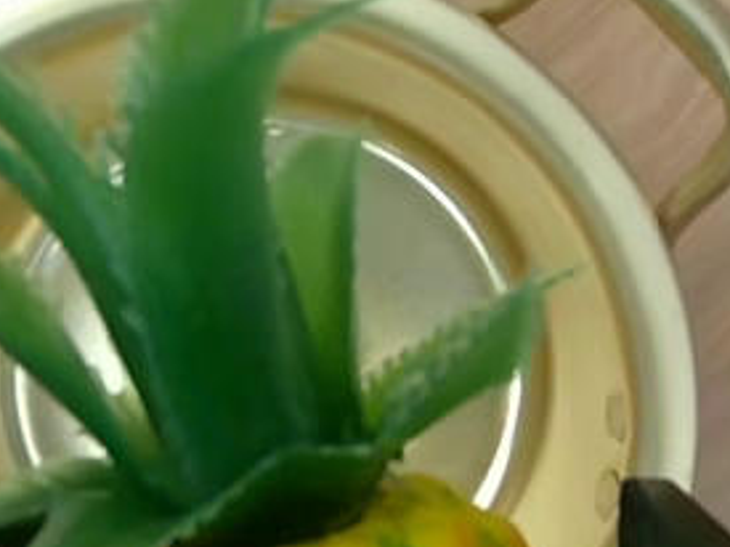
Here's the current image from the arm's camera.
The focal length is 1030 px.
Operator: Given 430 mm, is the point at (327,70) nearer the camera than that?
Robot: Yes.
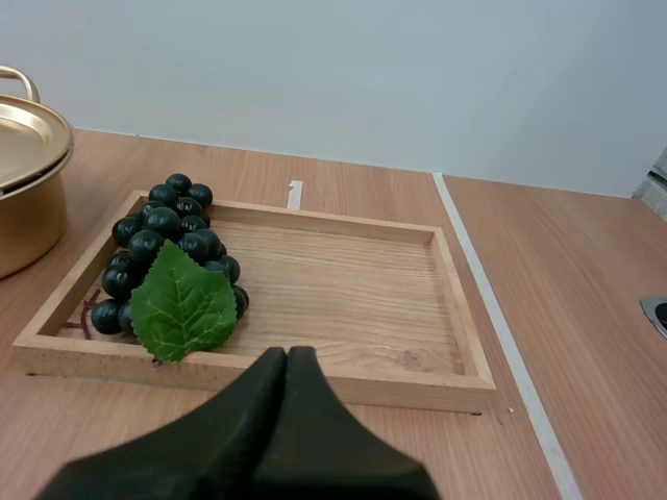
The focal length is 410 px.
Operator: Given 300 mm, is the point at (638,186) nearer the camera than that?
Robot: No.
